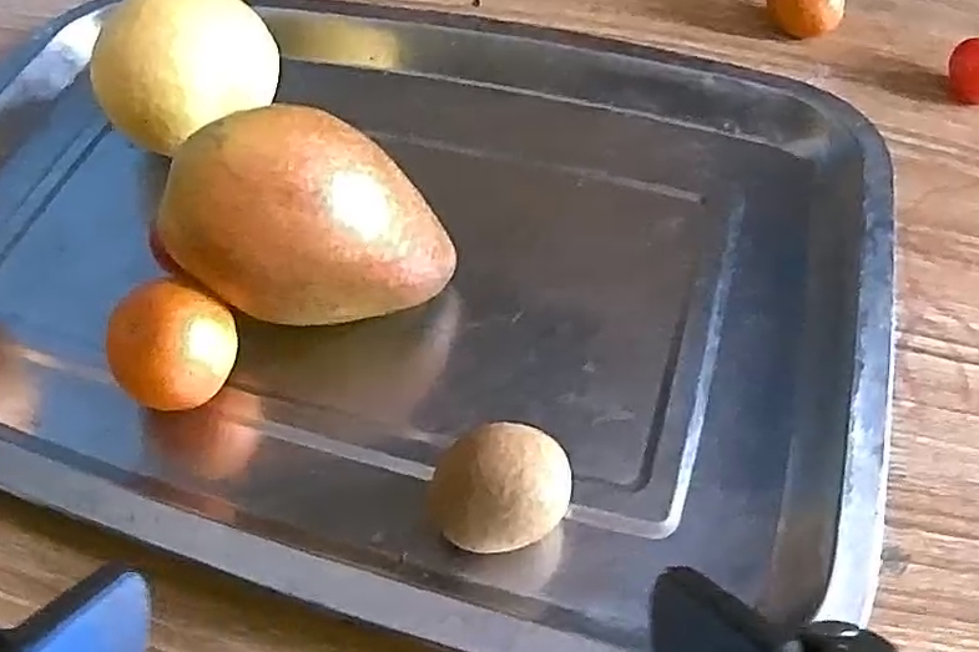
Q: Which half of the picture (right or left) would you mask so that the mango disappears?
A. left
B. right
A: A.
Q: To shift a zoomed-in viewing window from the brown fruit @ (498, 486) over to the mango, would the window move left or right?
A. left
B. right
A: A.
